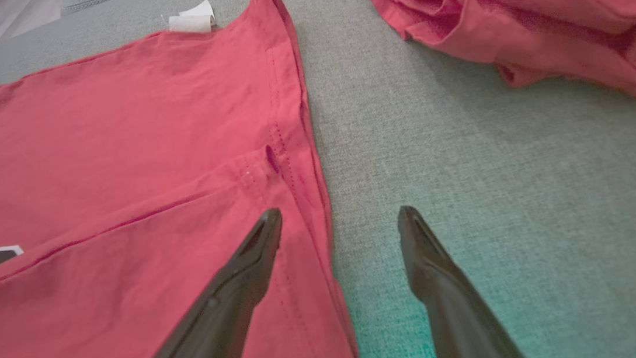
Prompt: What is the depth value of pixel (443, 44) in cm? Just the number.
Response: 11.5

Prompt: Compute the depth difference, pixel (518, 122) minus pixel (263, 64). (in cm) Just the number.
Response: -4.3

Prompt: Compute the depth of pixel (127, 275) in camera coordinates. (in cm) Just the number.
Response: 11.7

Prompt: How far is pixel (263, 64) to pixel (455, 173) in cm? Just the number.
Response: 12.4

